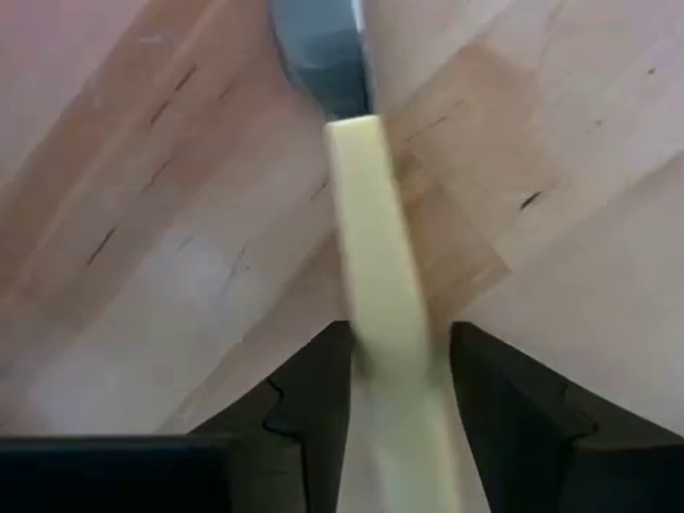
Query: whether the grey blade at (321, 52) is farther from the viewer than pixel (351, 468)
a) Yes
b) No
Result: b) No
